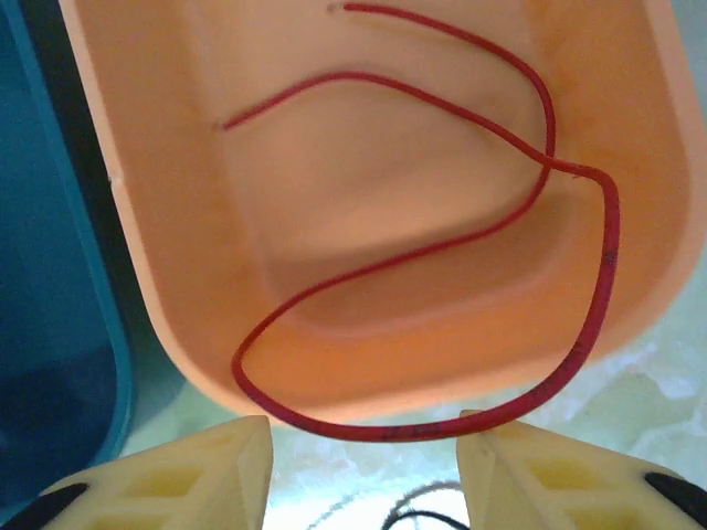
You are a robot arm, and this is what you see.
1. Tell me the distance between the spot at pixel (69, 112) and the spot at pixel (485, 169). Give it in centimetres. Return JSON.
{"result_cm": 15.6}
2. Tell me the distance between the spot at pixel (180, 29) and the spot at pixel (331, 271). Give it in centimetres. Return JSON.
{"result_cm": 12.8}
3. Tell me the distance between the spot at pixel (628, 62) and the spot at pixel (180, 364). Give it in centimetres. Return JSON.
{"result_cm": 15.9}
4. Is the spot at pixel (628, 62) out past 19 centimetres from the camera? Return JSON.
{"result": false}
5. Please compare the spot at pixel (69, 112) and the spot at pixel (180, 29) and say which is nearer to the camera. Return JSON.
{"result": "spot at pixel (69, 112)"}
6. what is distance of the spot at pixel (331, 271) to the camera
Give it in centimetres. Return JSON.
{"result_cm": 18.8}
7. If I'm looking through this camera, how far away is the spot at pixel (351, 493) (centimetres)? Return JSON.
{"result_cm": 19.6}
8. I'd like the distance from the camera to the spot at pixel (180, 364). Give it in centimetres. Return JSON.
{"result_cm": 13.6}
